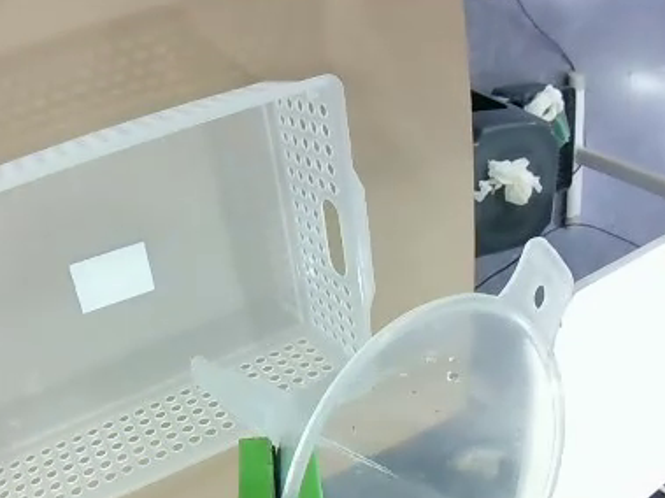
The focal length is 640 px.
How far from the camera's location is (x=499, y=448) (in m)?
0.173

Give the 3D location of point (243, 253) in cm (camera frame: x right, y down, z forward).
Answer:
(-6.1, 0.3, 43.3)

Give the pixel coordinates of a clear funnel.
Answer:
(448, 419)

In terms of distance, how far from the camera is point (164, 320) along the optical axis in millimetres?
418

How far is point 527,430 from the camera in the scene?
0.560ft

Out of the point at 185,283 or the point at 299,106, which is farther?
the point at 185,283

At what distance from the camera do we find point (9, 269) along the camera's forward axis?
1.147ft

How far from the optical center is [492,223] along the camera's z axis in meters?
1.180

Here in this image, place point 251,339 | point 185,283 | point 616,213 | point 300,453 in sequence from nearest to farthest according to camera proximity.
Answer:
point 300,453
point 185,283
point 251,339
point 616,213

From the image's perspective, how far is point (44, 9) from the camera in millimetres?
314

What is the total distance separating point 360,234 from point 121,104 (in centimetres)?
16.2

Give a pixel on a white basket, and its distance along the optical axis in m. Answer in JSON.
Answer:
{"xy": [130, 419], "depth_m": 0.410}

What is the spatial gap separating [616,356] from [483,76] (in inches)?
44.82

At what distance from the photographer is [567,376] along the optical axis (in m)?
0.724

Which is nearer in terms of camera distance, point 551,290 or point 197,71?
point 551,290

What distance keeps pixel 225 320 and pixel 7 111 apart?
20.8 cm

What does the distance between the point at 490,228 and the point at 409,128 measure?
2.485ft

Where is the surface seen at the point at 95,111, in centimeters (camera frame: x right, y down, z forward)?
(-13.6, -8.3, 34.9)

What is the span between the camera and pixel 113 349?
15.93 inches
